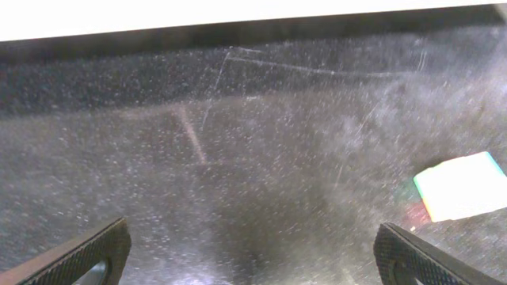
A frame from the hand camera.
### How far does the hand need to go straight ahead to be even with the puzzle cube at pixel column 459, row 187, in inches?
approx. 5.3 in

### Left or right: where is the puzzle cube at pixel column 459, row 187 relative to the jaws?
right

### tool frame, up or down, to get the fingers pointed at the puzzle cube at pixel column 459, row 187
down

